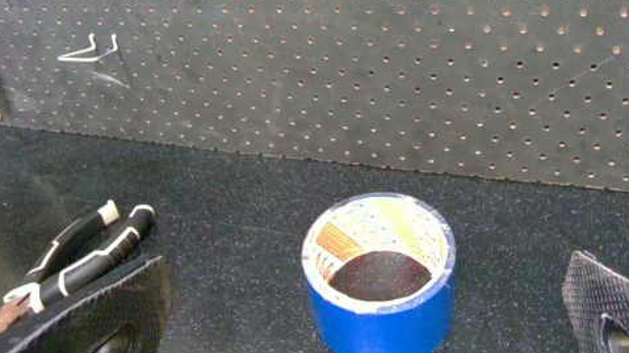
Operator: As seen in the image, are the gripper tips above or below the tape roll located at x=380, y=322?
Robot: In the image, the gripper tips are above the tape roll located at x=380, y=322.
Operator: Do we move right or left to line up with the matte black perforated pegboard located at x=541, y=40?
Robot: Right, no doubt.
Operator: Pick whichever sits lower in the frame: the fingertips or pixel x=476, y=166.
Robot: The fingertips are lower in the frame.
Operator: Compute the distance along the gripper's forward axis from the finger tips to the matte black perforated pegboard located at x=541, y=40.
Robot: Close to 23.9 cm.
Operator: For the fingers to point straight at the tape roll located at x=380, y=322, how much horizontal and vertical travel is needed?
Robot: Adjust 0.4 cm to the right and 11.3 cm down.
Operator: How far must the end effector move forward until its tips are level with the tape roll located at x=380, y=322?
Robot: Looks like 7.0 cm.
